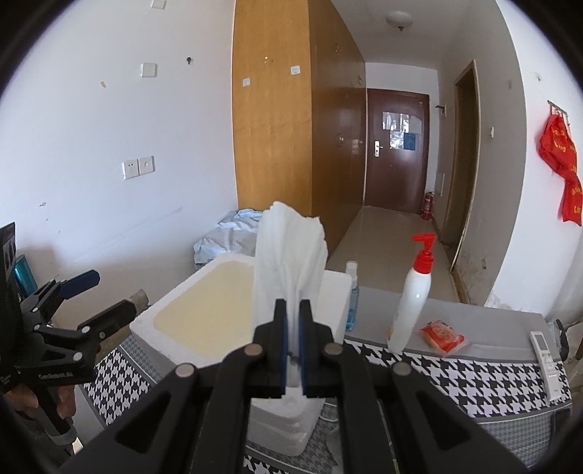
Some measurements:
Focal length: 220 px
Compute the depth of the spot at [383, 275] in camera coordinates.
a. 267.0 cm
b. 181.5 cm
b
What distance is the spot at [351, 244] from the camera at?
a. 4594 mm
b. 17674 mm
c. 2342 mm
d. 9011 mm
c
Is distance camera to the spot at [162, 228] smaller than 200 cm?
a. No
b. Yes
b
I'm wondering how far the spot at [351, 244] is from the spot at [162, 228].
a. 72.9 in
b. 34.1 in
a
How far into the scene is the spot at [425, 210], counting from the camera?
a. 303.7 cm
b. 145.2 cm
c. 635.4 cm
a
